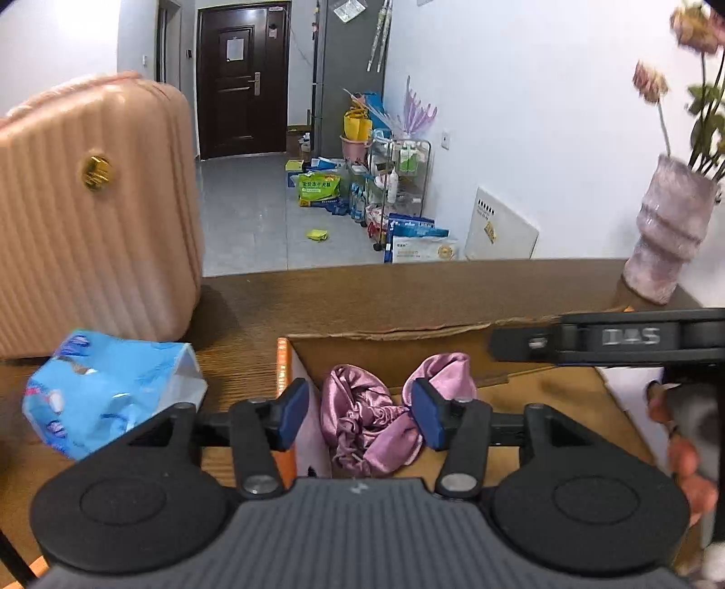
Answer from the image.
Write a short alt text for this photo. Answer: A black gripper reaches towards a shiny pink fabric item in an open cardboard box on a wooden table.
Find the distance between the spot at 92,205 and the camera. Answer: 6.9 inches
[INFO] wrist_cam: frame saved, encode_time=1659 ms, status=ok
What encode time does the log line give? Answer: The log line gives an encode time of 1659 ms.
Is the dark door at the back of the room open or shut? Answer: The dark door at the back is shut.
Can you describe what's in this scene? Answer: A wooden table holds a ribbed pink case, a blue packet, a cardboard box with shiny pink fabric in it, and a vase of flowers. A black gripper is in the foreground, and a hand is visible at the right edge. Behind the table is a room with white walls, a dark door and a small rack with assorted household items around it.
